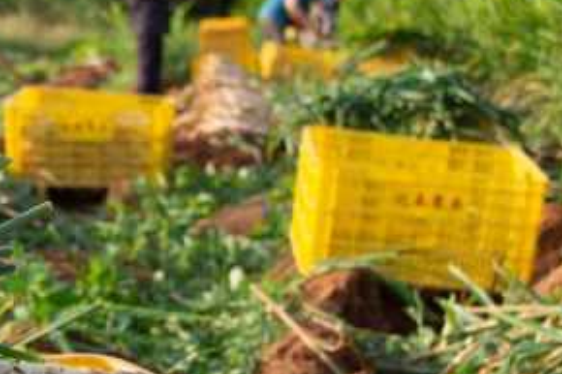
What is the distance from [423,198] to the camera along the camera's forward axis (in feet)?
14.9

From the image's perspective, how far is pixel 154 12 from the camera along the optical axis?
8.20 m

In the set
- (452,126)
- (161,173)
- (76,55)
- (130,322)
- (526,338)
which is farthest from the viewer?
(76,55)

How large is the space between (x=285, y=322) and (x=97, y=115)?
10.0 feet

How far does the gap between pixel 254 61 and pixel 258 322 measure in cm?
734

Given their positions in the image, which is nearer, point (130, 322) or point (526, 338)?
point (526, 338)

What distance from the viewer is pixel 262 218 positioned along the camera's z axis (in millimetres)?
5848

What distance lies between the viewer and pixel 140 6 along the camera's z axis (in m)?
8.19

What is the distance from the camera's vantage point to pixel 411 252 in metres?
4.51

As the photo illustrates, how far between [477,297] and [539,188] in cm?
56

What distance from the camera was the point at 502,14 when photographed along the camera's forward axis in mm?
7316

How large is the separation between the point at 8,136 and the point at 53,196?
455mm

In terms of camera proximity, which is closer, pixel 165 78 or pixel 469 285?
pixel 469 285

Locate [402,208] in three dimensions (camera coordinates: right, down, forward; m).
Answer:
(0.44, 0.08, 4.53)

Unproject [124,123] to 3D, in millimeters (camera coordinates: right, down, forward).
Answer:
(-869, -357, 6759)

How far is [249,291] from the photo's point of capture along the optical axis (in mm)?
4484

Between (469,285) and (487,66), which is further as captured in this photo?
(487,66)

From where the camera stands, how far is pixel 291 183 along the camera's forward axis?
6.11 m

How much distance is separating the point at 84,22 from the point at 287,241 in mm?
18688

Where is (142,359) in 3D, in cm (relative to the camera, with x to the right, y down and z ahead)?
(-45, 56, 395)

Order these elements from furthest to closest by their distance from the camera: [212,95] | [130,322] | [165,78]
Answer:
[165,78], [212,95], [130,322]

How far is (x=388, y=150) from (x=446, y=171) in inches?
10.3

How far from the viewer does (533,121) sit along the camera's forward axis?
6180 mm
